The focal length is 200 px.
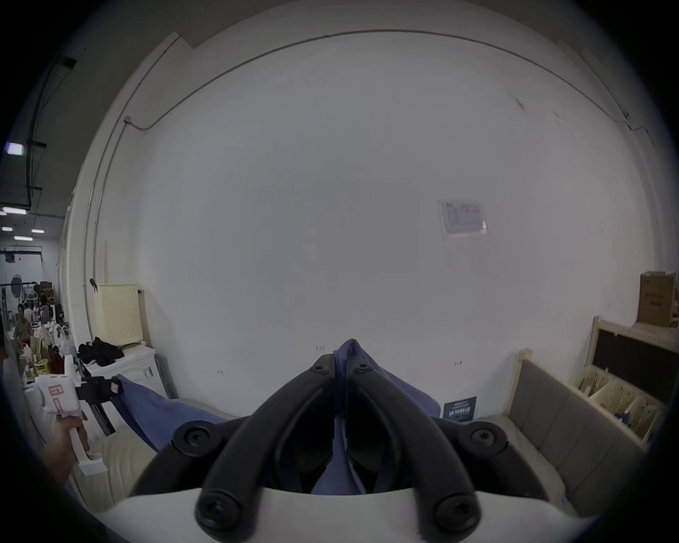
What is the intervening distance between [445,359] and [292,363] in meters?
0.69

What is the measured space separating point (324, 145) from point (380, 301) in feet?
2.50

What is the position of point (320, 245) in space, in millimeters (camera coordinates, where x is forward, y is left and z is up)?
(837, 80, 110)

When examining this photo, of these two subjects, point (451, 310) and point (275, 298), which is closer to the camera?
point (451, 310)

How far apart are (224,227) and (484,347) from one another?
1396mm

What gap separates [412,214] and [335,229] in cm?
32.5

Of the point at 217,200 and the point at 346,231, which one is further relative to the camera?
the point at 217,200

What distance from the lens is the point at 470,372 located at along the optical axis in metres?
0.71

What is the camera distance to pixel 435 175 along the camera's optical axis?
752 millimetres

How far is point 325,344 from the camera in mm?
826

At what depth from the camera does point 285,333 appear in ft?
2.82

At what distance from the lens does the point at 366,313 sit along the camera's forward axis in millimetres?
800

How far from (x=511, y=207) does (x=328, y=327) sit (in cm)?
101.5

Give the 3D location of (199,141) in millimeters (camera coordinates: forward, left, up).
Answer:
(1001, 1000, 929)

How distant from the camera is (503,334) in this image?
2.235ft

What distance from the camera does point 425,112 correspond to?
2.463ft

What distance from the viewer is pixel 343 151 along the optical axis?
32.44 inches

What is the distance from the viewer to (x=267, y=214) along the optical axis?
883mm

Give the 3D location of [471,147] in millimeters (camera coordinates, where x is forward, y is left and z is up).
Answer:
(709, -639, 600)

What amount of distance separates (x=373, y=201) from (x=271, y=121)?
0.79 meters

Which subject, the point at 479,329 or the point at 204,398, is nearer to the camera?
the point at 479,329
